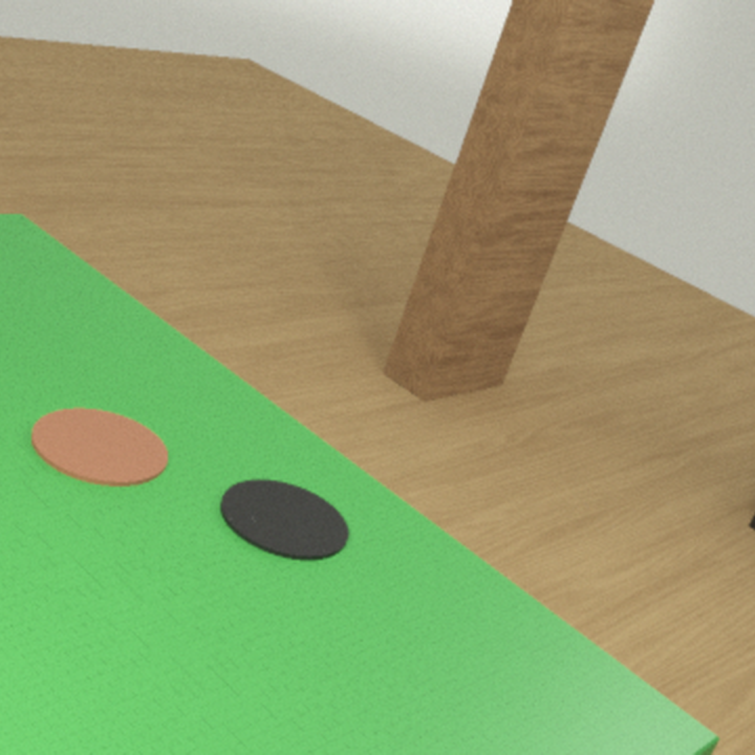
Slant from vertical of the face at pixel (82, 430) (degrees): 90
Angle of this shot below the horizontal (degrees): 23
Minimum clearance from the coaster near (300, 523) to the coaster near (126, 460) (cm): 4.9
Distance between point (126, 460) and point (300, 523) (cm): 13.7
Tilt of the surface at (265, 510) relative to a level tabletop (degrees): 0
